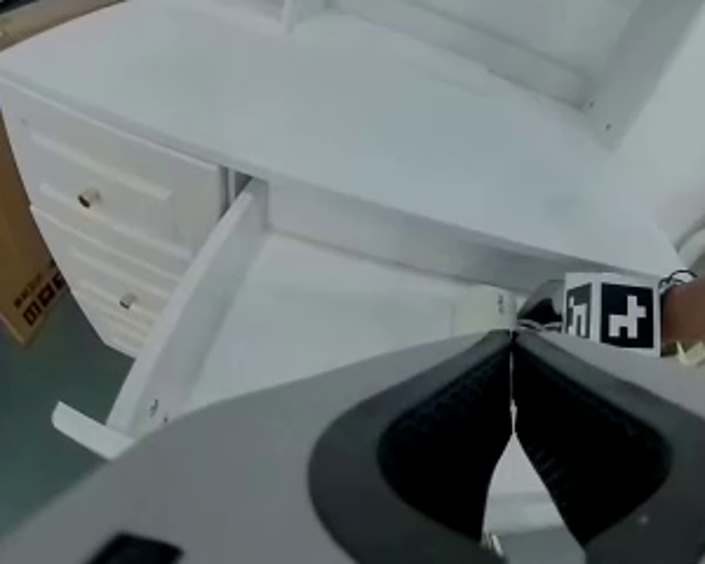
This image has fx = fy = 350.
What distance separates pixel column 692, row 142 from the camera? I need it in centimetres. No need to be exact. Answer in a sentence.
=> The depth at pixel column 692, row 142 is 66 centimeters.
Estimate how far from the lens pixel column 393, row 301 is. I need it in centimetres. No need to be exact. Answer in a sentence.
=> The range from the camera to pixel column 393, row 301 is 45 centimeters.
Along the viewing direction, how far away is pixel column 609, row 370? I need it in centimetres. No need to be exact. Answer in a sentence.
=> The range from the camera to pixel column 609, row 370 is 8 centimeters.
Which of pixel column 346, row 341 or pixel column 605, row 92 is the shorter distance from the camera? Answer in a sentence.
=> Comparing how far pixel column 346, row 341 and pixel column 605, row 92 are from the camera, the nearer is pixel column 346, row 341.
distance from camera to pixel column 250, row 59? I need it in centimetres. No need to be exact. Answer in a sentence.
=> Pixel column 250, row 59 sits 48 centimeters from the camera.
